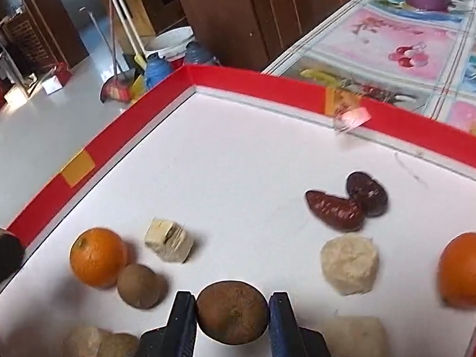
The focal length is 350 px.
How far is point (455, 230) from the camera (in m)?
0.154
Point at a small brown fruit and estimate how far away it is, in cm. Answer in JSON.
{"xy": [141, 286], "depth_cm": 15.7}
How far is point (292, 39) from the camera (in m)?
1.363
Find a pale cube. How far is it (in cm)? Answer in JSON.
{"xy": [170, 241], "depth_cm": 16.3}
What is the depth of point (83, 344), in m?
0.147
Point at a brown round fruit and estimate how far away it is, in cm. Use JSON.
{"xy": [233, 320], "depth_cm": 11.5}
